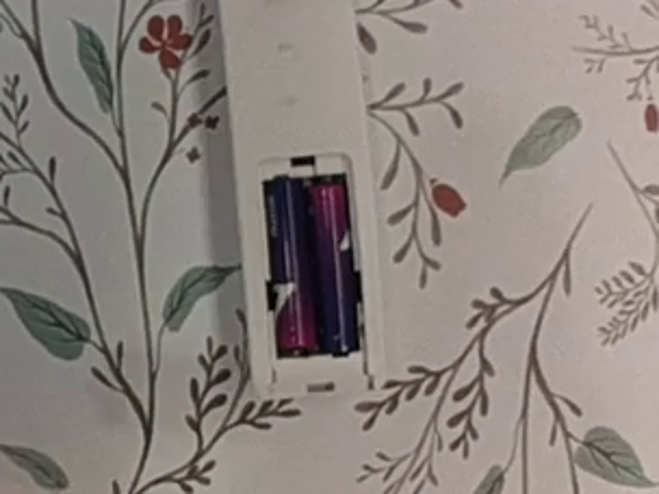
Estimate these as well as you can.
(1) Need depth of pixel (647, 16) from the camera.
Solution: approximately 20.9 cm
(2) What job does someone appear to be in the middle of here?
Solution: Changing or fitting batteries
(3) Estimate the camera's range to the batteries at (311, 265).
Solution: approximately 18.6 cm
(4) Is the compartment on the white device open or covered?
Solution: Open, with no cover on
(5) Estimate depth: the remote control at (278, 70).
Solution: approximately 18.2 cm
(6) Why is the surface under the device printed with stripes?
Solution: It isn't striped; it has leaves and flowers
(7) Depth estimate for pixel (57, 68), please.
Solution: approximately 19.9 cm
